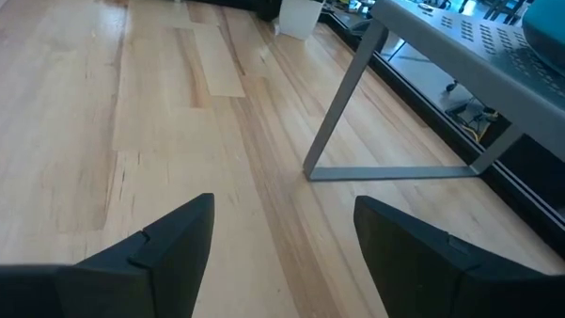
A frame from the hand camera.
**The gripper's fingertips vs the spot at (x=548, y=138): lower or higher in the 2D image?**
lower

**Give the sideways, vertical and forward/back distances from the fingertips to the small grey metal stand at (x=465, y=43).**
right 3.2 inches, up 2.1 inches, forward 2.1 inches

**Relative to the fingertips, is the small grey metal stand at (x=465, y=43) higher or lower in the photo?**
higher

